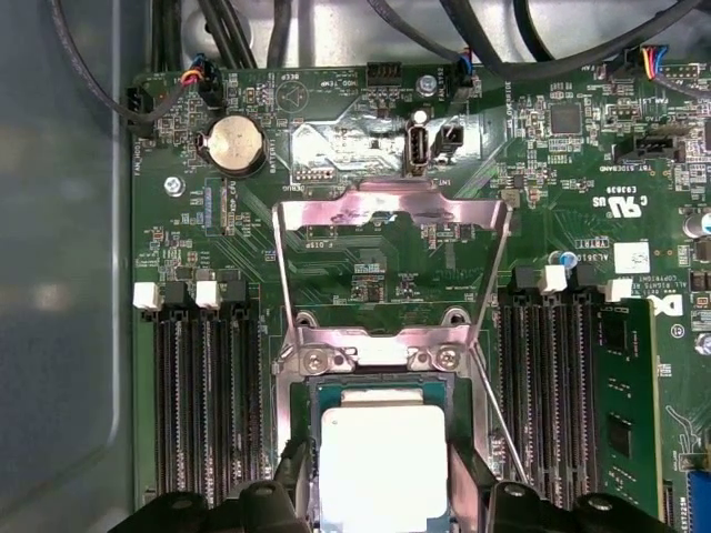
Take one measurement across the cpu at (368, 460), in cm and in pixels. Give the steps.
True size ≈ 4.3 cm
Edge pixels: (318, 460), (447, 460)
Size in pixels = 447 - 318 = 129 px
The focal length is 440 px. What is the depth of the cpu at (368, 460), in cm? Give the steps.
Distance from the camera = focal length × true size / size in pixels = 440 × 4.3 / 129 = 14.7 cm
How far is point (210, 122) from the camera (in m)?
0.160
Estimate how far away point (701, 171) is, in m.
0.165
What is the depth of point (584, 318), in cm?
15.7
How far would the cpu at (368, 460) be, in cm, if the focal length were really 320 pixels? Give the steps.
Distance from the camera = focal length × true size / size in pixels = 320 × 4.3 / 129 = 10.7 cm
